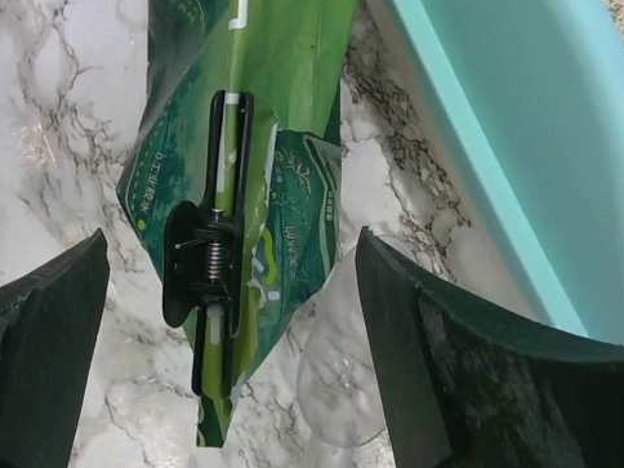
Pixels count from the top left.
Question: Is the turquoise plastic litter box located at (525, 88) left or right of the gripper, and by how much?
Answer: Right by 12.4 cm.

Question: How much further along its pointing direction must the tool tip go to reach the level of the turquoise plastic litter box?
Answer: Roughly 8.7 cm.

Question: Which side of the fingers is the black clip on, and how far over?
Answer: Left by 0.8 cm.

